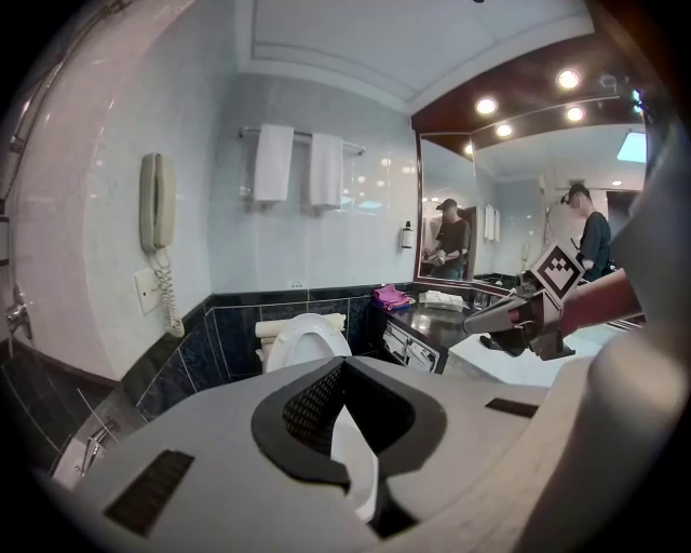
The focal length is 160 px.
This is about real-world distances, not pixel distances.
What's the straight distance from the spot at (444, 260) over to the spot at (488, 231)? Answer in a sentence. It's about 380 millimeters.
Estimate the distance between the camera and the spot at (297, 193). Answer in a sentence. It's 703 millimeters away.
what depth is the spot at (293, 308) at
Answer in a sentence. The camera is 789 millimeters from the spot at (293, 308).
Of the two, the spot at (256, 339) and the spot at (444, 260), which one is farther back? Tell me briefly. Probably the spot at (444, 260).
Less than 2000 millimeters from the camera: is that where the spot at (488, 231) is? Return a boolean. True
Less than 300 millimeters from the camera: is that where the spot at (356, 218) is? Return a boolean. False
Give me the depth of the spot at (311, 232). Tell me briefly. Depth: 761 millimeters.
